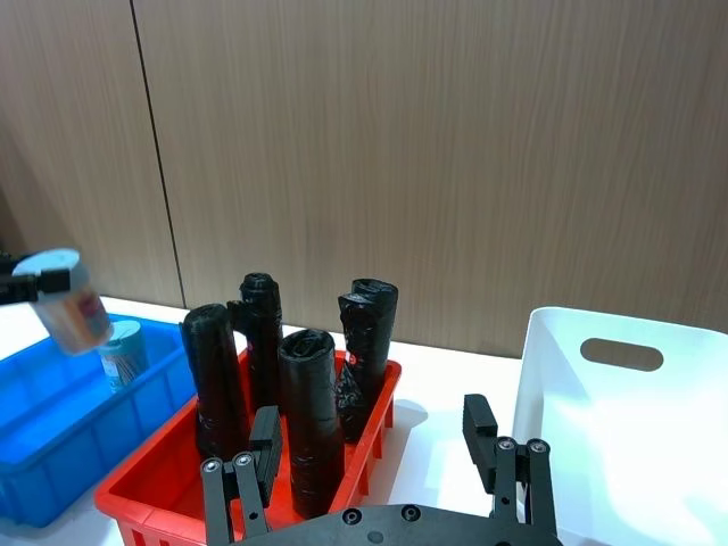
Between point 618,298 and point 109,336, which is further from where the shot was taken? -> point 618,298
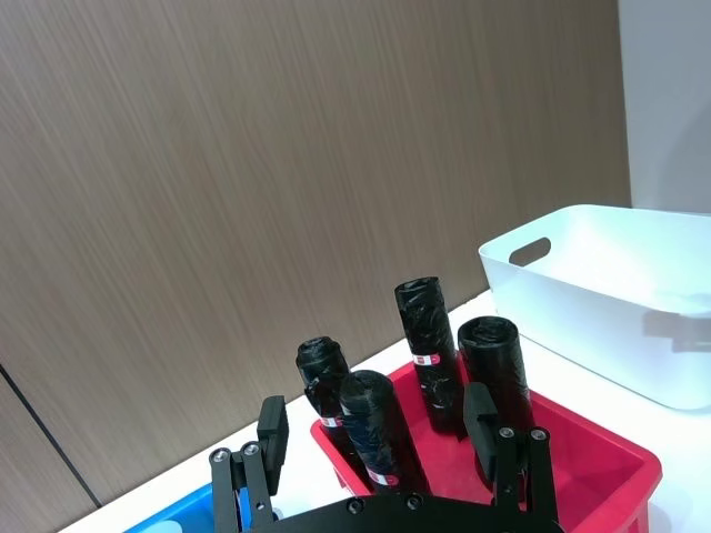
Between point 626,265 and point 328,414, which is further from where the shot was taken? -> point 626,265
